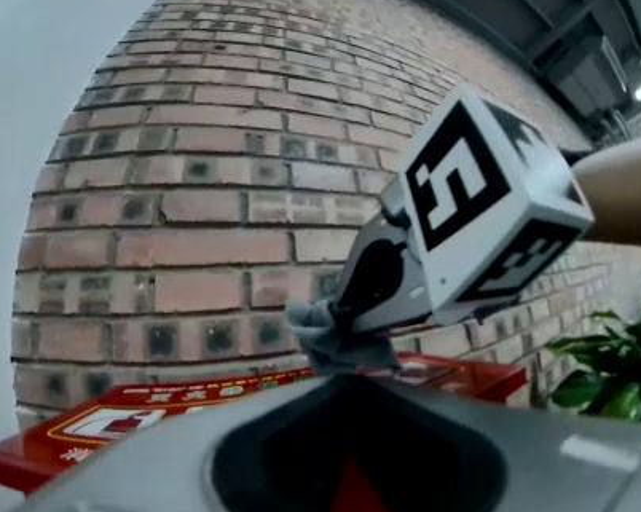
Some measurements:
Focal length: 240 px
The range from the camera to the spot at pixel (195, 55) is 40.6 cm.
In camera coordinates, the spot at pixel (464, 265) has a depth of 8.4 cm.
The scene depth at the spot at pixel (357, 343) is 21.8 cm.
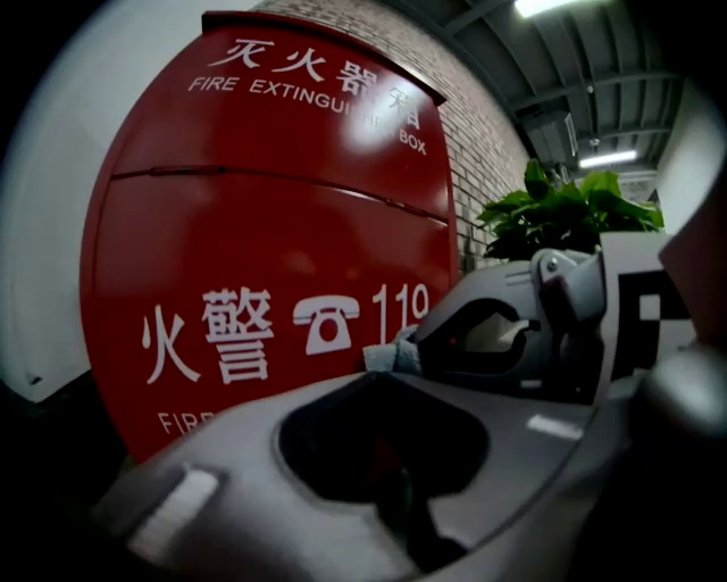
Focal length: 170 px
The range from the camera to the spot at pixel (366, 254) is 13.0 cm.
In camera coordinates, the spot at pixel (340, 243) has a depth of 11.8 cm.
The scene depth at the spot at pixel (352, 357) is 12.7 cm.
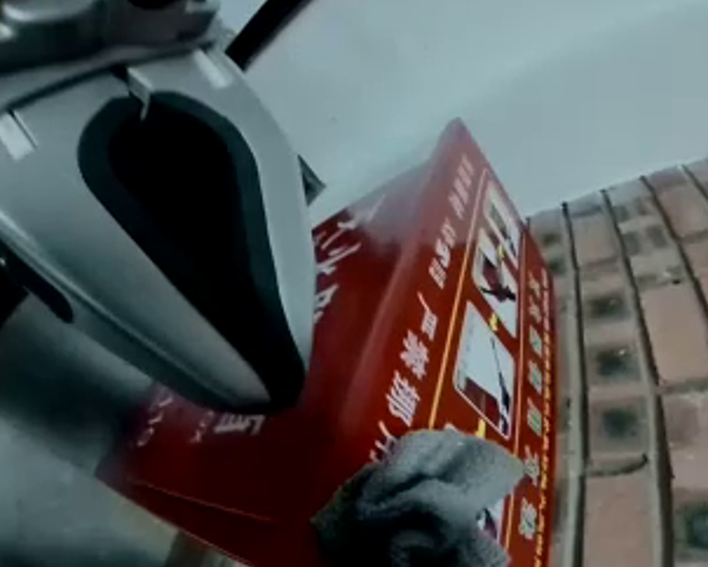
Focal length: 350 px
The range from the camera to the spot at pixel (242, 401) is 8.6 cm.
In camera coordinates, the spot at pixel (603, 422) has a depth of 22.4 cm.
The scene depth at the spot at pixel (280, 294) is 9.8 cm.
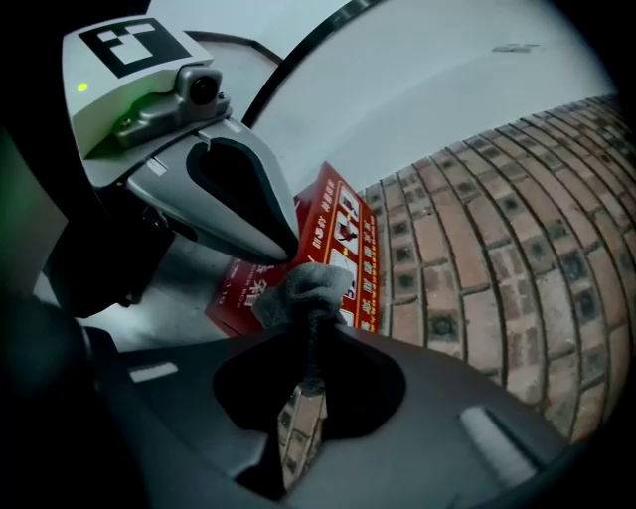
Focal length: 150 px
The range from the camera to the spot at pixel (376, 177) is 48.8 cm.
In camera coordinates, the spot at pixel (397, 153) has a depth of 40.4 cm.
The scene depth at the spot at pixel (422, 180) is 34.2 cm.
